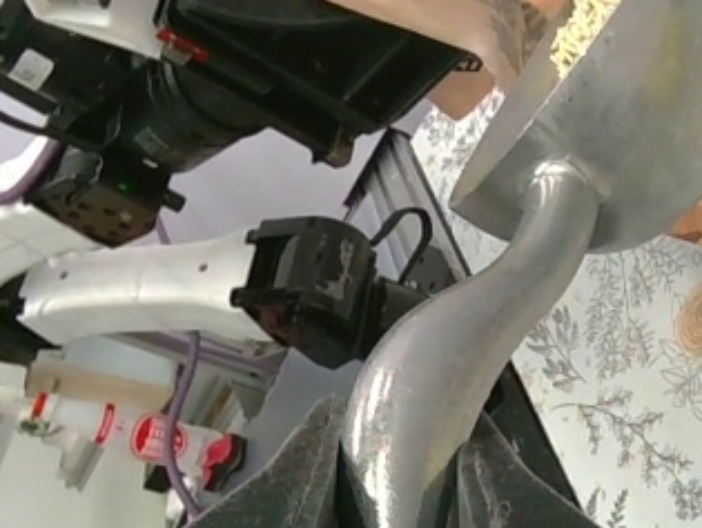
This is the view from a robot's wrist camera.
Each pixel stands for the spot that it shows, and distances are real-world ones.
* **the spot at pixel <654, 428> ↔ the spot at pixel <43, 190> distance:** 33.9 centimetres
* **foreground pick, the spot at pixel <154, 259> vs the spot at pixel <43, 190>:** the spot at pixel <43, 190>
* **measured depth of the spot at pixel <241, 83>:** 35.5 centimetres
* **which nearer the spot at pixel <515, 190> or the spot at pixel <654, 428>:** the spot at pixel <515, 190>
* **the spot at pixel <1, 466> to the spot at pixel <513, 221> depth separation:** 274.9 centimetres
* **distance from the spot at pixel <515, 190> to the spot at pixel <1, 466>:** 307.5 centimetres
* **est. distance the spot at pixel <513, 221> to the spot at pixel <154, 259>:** 46.2 centimetres
